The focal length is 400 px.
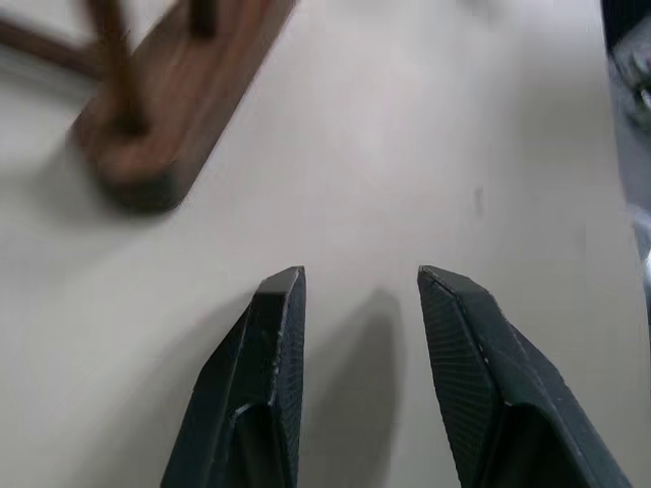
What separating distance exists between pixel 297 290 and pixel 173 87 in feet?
0.20

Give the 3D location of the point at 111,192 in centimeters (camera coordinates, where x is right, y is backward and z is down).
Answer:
(-5.2, -9.6, -1.3)

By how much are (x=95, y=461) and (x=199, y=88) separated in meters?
0.09

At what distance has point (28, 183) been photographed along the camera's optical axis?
0.09 metres

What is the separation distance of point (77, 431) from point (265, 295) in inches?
1.84

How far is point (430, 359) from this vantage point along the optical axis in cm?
8.6

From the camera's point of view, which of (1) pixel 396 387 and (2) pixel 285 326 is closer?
(2) pixel 285 326

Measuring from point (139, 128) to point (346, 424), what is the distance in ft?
0.28

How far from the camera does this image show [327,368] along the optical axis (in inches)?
3.87

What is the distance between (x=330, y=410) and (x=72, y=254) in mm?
70

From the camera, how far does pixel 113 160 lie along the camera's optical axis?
88 millimetres

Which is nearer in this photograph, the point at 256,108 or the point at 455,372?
the point at 455,372

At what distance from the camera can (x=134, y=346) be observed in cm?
8.8

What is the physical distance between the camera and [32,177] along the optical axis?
0.09 metres

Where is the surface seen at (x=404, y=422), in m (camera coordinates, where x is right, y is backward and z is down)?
(0.019, -0.098, 0.043)

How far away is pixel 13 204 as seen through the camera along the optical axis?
0.09m

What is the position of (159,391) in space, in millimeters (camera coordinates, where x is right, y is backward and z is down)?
(-36, -85, 31)

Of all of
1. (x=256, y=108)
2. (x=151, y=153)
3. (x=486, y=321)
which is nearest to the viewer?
(x=486, y=321)

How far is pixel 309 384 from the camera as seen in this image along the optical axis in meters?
0.10

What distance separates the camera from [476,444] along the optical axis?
0.06 m

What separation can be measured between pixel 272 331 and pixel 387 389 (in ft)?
0.15

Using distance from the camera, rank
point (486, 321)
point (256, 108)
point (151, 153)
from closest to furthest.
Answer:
point (486, 321) → point (151, 153) → point (256, 108)

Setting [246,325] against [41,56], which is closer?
[246,325]
